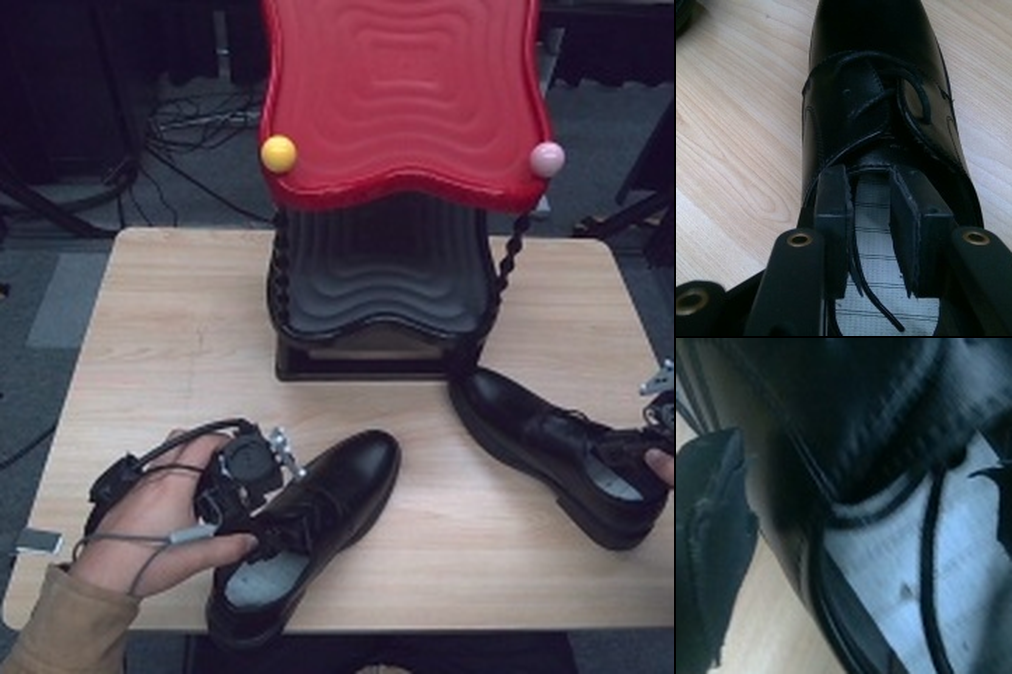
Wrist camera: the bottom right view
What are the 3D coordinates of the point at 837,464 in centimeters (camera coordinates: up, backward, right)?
(0.8, -10.7, -0.1)

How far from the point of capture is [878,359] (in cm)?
10.2

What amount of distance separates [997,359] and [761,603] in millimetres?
128

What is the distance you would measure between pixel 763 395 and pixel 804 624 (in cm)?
10.8

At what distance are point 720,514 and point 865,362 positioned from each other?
40mm

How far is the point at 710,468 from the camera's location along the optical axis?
0.091 m

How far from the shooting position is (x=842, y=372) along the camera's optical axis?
10.5 centimetres

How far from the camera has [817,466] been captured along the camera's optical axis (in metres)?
0.109

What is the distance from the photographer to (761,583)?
0.188 m

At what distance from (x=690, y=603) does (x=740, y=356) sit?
2.10 inches

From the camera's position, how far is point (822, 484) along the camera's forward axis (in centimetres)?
10.8

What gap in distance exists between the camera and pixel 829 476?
108 mm

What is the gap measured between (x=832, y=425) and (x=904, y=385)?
1.6 centimetres

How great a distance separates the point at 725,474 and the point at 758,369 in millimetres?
26

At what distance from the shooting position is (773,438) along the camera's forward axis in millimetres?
101

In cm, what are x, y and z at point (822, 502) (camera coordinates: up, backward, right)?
(0.1, -10.8, -0.4)

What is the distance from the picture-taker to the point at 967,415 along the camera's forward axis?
0.099 metres

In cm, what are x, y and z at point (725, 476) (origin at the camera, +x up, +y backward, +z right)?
(0.5, -9.1, -2.0)
